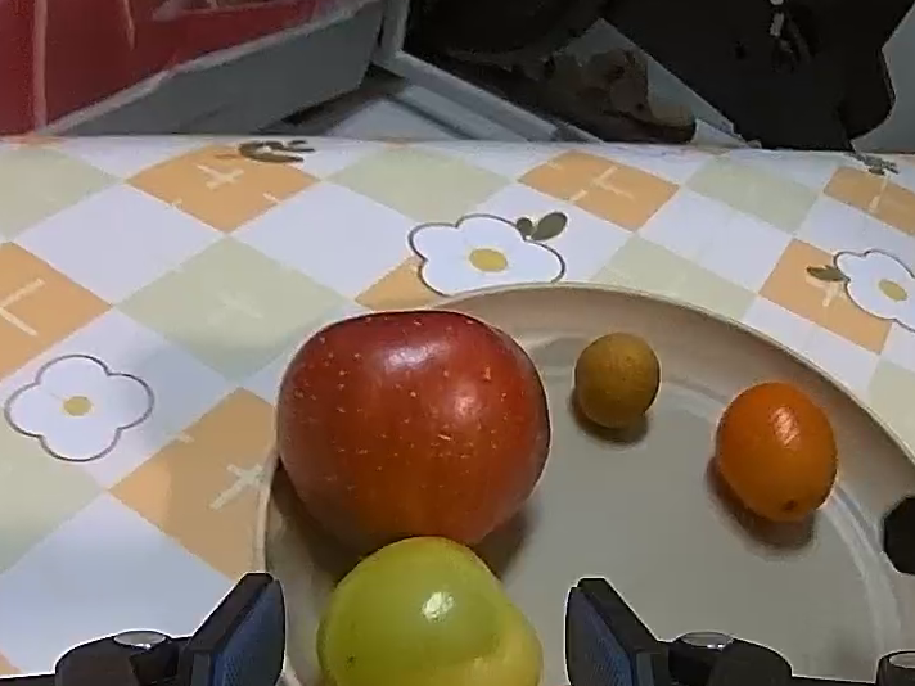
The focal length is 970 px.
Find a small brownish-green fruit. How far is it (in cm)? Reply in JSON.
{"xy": [617, 380], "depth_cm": 28.1}
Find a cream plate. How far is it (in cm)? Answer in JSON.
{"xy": [679, 571], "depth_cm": 25.8}
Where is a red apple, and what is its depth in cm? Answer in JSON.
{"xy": [411, 432], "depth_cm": 20.8}
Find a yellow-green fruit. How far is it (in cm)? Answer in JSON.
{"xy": [428, 648], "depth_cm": 18.5}
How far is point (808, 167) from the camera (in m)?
0.457
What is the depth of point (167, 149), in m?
0.383
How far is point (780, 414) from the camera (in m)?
0.266
